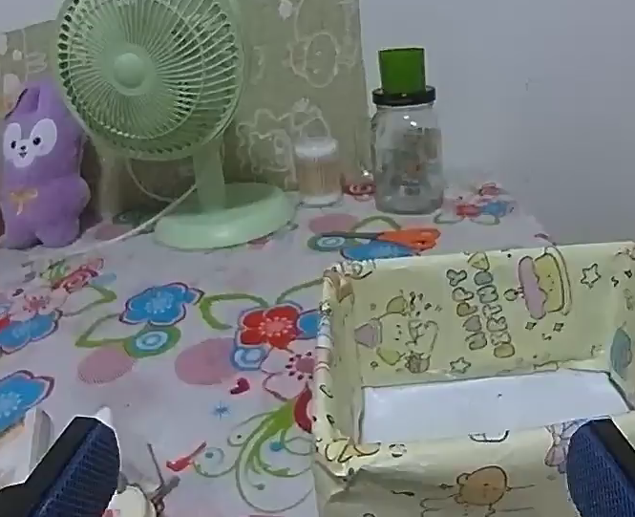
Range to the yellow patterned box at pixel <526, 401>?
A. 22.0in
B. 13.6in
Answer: B.
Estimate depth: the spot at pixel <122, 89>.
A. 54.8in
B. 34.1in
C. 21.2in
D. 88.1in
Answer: C.
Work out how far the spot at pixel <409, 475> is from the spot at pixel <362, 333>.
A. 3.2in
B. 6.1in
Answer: B.
